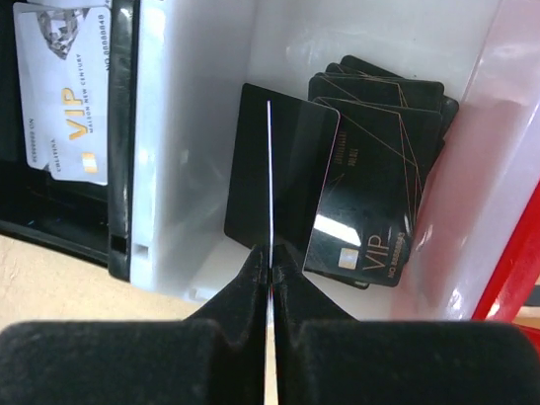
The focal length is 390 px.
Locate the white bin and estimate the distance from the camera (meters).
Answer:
[188, 116], 0.137 meters

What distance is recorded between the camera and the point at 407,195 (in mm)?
175

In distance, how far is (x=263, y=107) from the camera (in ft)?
0.594

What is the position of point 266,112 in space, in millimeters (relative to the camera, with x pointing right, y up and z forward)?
(-2, 42, 181)

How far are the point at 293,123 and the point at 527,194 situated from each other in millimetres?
97

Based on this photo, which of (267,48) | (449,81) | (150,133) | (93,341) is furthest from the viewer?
(267,48)

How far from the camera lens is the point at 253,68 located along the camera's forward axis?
18.7cm

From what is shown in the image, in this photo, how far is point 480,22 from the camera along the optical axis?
153mm

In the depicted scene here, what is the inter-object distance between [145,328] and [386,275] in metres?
0.173

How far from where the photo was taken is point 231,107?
178mm

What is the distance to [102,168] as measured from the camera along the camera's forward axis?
8.32 inches

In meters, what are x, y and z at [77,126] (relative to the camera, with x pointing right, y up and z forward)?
(-0.102, 0.040, 0.206)

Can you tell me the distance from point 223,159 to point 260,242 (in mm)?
49

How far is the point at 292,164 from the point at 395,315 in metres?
0.084

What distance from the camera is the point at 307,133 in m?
0.171

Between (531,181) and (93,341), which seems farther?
(531,181)

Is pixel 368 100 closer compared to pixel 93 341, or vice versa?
pixel 93 341

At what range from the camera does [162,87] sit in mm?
121
